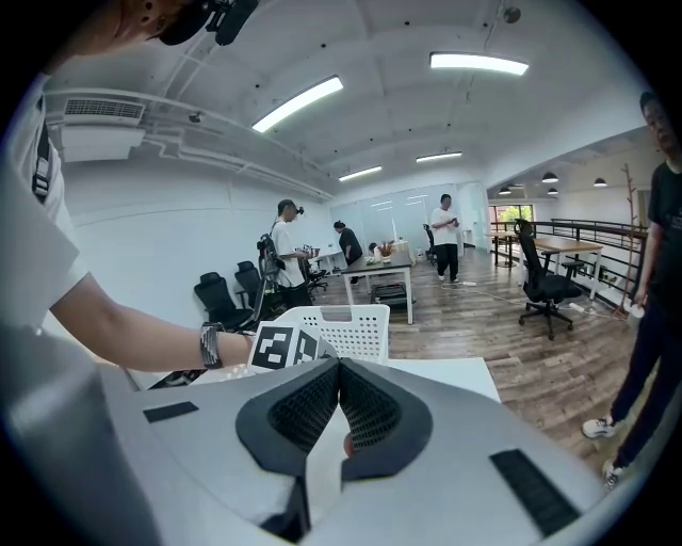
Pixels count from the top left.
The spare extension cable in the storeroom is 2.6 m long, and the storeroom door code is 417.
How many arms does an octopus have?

Eight

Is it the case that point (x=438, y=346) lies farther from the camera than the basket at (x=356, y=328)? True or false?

true

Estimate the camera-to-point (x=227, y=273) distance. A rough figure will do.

7 feet

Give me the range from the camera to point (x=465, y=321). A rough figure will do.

5 feet

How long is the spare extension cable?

2.6 m

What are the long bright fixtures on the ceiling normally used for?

Lighting the room

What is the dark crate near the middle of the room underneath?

The dark crate is under a table.

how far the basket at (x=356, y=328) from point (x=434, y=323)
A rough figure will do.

6 feet

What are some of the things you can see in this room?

People, office chairs, tables, a white basket, ceiling lights

